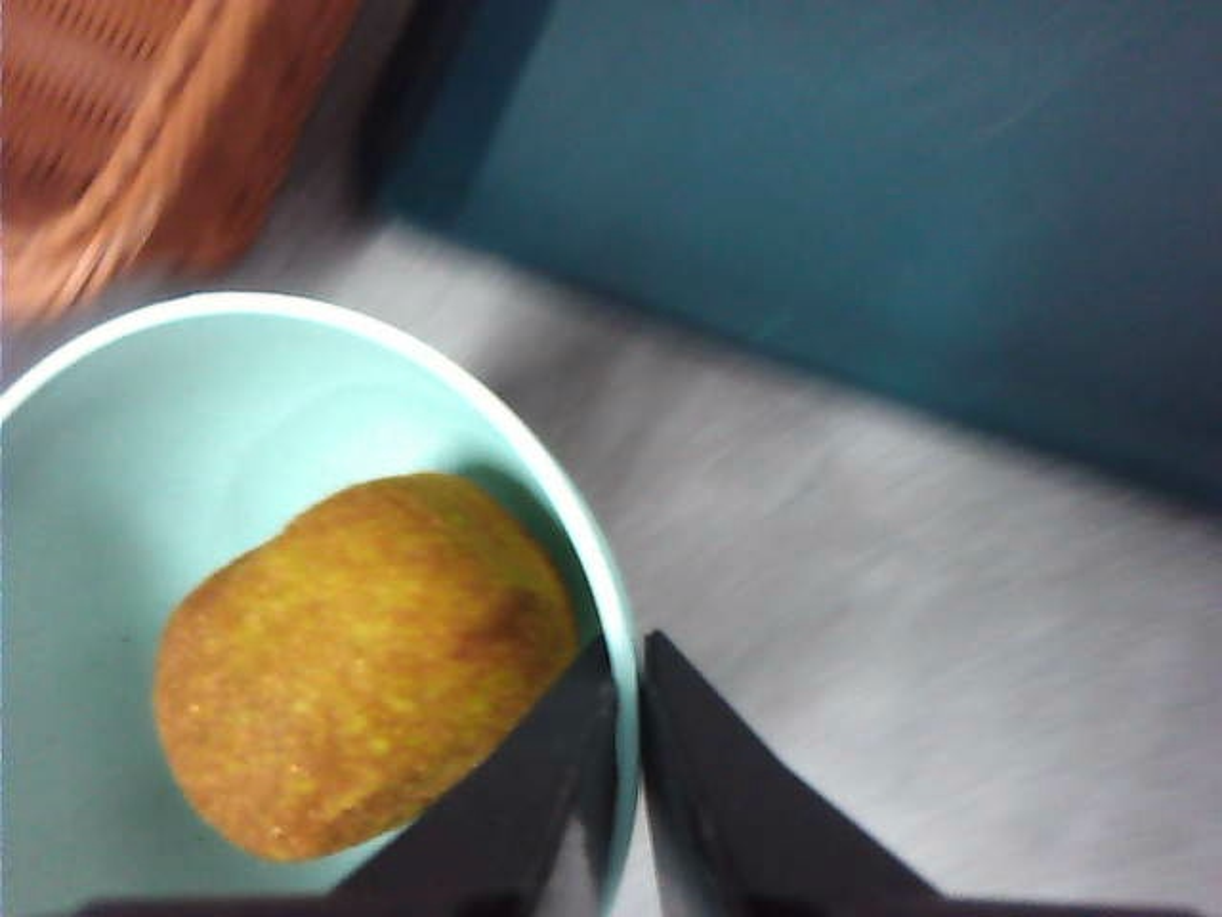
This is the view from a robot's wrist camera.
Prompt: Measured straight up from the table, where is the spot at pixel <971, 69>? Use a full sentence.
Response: The spot at pixel <971, 69> is 0 millimetres above the table.

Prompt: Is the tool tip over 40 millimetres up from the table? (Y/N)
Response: Y

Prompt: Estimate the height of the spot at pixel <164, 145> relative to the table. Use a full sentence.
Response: Relative to the table, the height of the spot at pixel <164, 145> is 58 millimetres.

